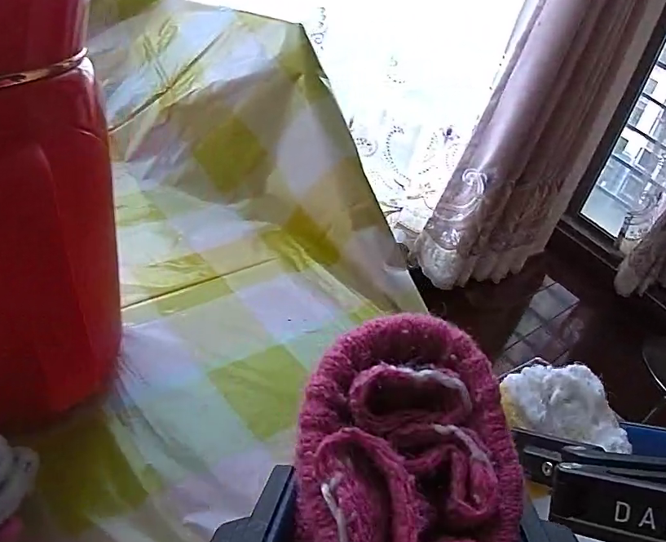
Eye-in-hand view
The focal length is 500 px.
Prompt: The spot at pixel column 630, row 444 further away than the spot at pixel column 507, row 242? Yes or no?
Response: No

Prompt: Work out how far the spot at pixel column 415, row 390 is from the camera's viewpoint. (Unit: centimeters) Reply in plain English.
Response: The depth of the spot at pixel column 415, row 390 is 9.8 cm.

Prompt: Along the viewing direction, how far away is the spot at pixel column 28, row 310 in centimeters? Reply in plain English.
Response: The camera depth at the spot at pixel column 28, row 310 is 15.6 cm.

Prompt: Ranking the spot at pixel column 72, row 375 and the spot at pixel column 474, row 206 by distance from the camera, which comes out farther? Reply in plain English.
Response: Comparing how far the spot at pixel column 72, row 375 and the spot at pixel column 474, row 206 are from the camera, the farther is the spot at pixel column 474, row 206.

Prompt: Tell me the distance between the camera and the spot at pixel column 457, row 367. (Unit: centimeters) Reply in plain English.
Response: The z-distance from the camera to the spot at pixel column 457, row 367 is 10.2 cm.

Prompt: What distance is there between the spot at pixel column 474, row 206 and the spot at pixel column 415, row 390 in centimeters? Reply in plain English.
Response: In the real scene, the spot at pixel column 474, row 206 and the spot at pixel column 415, row 390 are separated by 123.3 cm, point to point.

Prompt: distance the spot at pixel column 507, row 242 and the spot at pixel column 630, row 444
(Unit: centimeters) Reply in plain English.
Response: The vector from the spot at pixel column 507, row 242 to the spot at pixel column 630, row 444 has a length of 133.5 cm.

